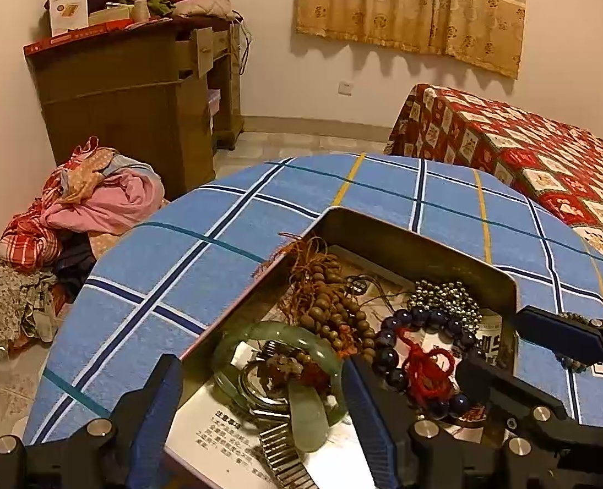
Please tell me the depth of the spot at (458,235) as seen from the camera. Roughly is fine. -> 31 centimeters
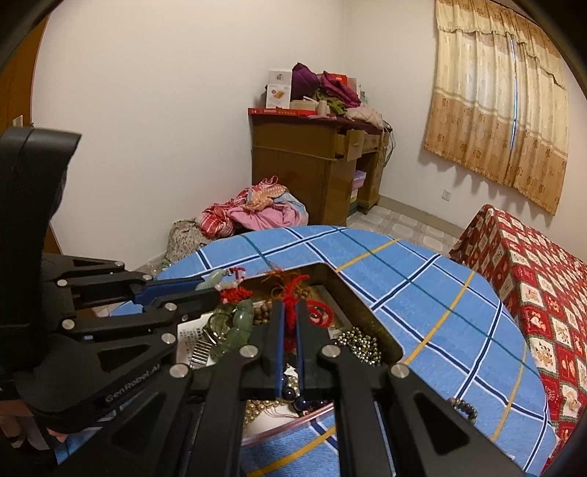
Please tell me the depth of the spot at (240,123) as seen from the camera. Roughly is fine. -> 116 centimeters
